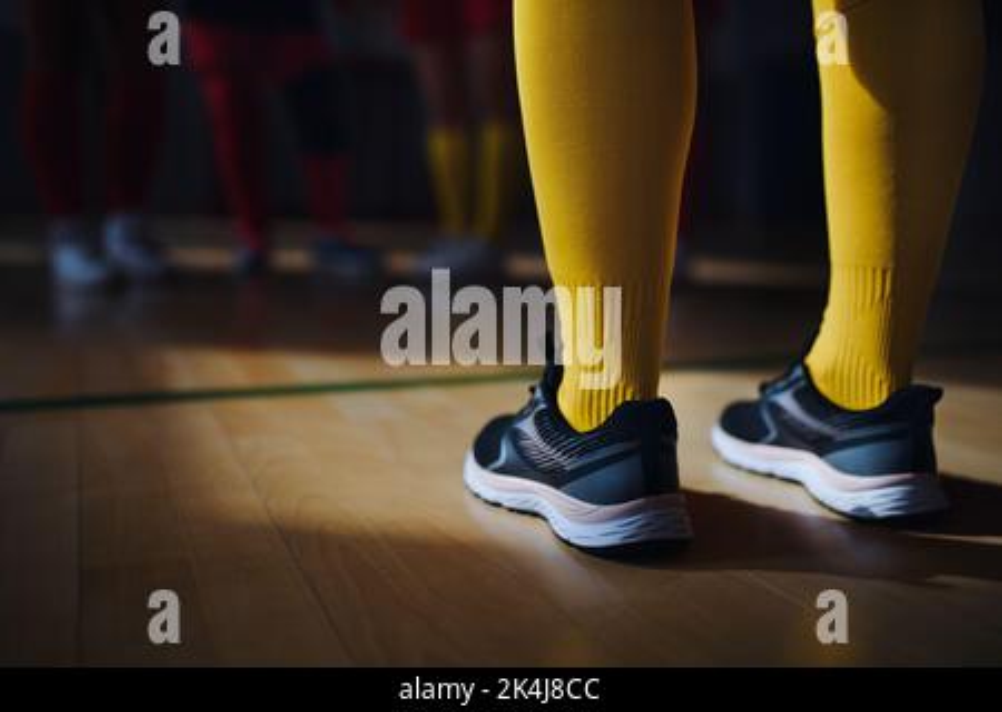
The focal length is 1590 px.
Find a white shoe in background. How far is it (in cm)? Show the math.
Location: (462, 259)
Edge pixels: (417, 261), (502, 256)
Span in the image = sqrt((502 - 417)^2 + (261 - 256)^2) = 85 px
Physical span ≈ 17.4 cm
Depth = focal length * physical span / span in the image = 1590 * 17.4 / 85 = 325.5 cm
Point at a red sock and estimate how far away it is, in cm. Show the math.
Location: (239, 152)
Edge pixels: (226, 74), (257, 248)
Span in the image = sqrt((257 - 226)^2 + (248 - 74)^2) = 177 px
Physical span ≈ 35.8 cm
Depth = focal length * physical span / span in the image = 1590 * 35.8 / 177 = 321.6 cm
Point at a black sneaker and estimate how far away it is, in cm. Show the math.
Location: (838, 446)
Edge pixels: (720, 419), (934, 468)
Span in the image = sqrt((934 - 720)^2 + (468 - 419)^2) = 220 px
Physical span ≈ 24.9 cm
Depth = focal length * physical span / span in the image = 1590 * 24.9 / 220 = 180.0 cm
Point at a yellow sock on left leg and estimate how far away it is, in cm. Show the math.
Location: (495, 176)
Edge pixels: (488, 239), (499, 119)
Span in the image = sqrt((499 - 488)^2 + (239 - 119)^2) = 121 px
Physical span ≈ 25.2 cm
Depth = focal length * physical span / span in the image = 1590 * 25.2 / 121 = 331.1 cm
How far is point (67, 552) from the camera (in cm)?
172.6
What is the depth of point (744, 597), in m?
1.667
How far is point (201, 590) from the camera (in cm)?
167.4
